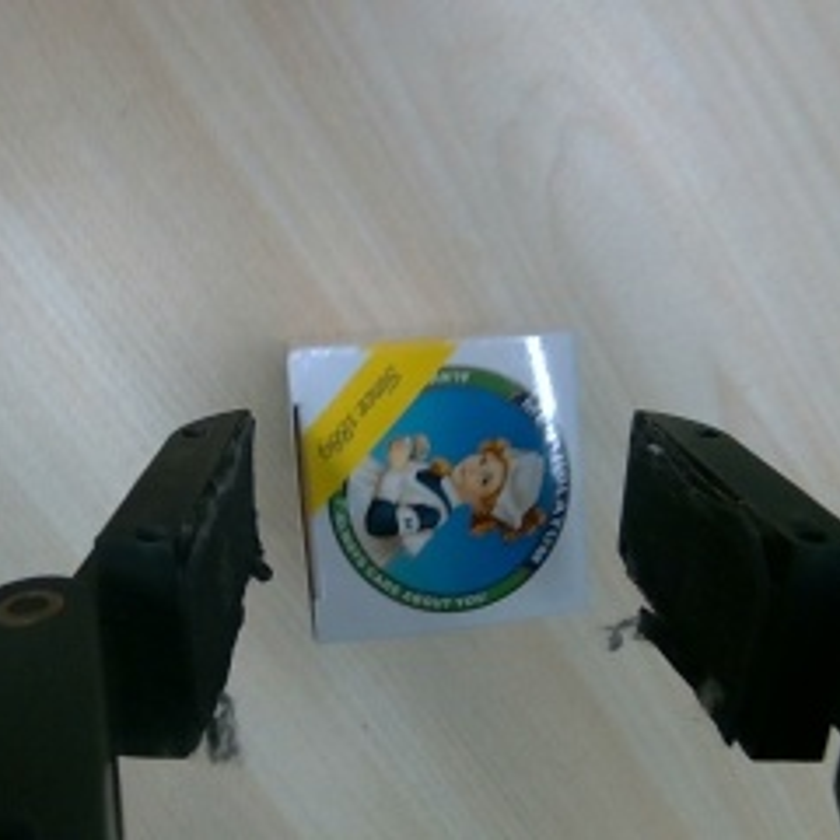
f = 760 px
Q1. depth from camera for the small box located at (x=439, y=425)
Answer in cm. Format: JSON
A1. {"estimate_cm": 11.4}

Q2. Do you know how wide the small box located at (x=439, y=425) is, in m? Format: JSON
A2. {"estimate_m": 0.043}

